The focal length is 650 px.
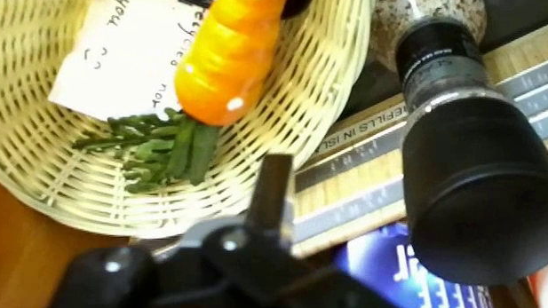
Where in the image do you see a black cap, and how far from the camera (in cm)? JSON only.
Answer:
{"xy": [483, 193], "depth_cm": 20.7}

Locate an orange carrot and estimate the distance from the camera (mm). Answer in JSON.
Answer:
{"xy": [241, 16], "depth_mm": 265}

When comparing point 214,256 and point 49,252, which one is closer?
point 214,256

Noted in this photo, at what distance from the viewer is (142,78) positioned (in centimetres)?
33.8

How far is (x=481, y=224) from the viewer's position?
0.703 feet

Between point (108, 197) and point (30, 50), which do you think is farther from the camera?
point (108, 197)

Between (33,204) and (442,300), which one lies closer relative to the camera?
(442,300)

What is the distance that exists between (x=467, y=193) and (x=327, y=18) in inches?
4.73

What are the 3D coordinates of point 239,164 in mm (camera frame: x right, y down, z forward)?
(-18, 5, 350)

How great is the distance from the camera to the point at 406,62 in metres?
0.289

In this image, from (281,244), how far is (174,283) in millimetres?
21

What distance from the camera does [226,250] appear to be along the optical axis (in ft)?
0.381

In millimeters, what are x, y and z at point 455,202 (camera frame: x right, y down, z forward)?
(59, 16, 210)

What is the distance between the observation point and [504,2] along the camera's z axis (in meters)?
0.321

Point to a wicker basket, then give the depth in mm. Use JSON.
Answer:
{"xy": [3, 122], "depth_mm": 330}

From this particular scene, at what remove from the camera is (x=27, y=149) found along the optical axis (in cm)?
34.4

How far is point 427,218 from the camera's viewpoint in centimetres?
21.5

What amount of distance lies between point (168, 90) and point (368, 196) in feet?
0.378

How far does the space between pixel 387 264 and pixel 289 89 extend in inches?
3.85

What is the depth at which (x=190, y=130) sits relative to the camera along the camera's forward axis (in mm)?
327

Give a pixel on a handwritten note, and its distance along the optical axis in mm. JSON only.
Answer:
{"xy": [112, 51], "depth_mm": 332}
